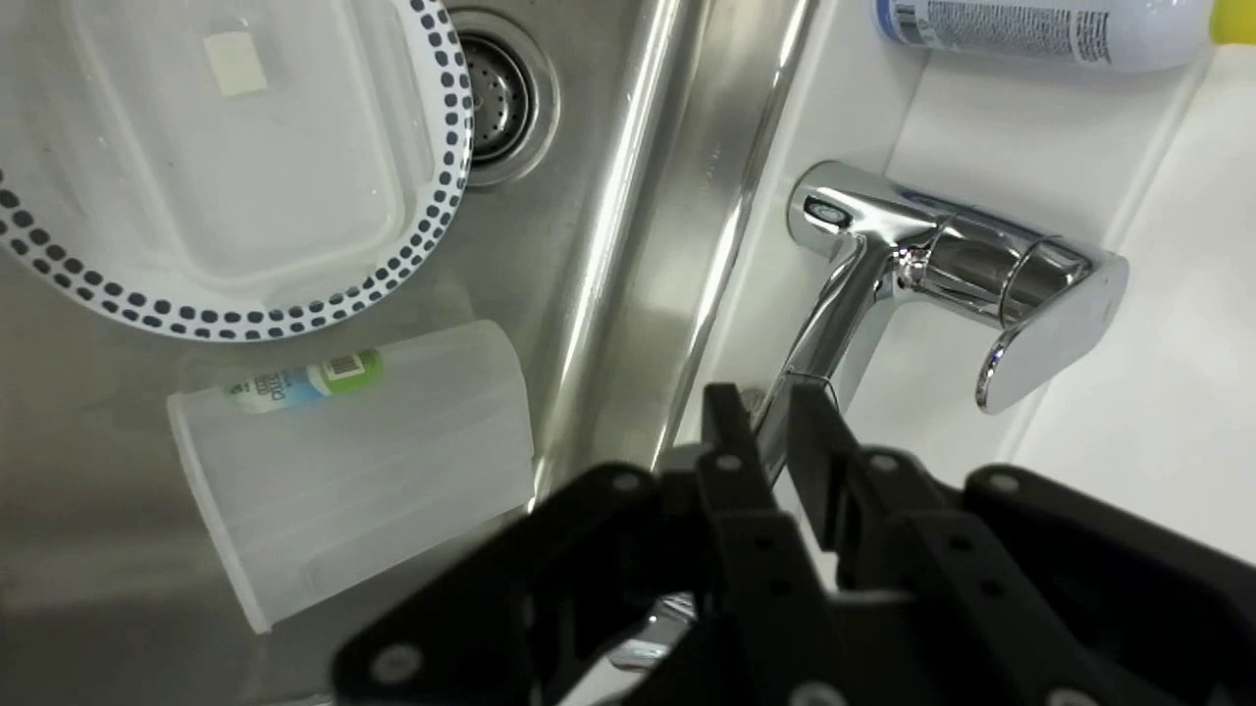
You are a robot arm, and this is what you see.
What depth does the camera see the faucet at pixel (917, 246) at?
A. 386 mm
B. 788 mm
A
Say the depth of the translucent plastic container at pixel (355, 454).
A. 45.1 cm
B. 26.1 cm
A
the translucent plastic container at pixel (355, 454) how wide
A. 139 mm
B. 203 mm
B
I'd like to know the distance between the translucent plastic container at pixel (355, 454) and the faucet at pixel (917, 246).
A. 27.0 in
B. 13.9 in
B
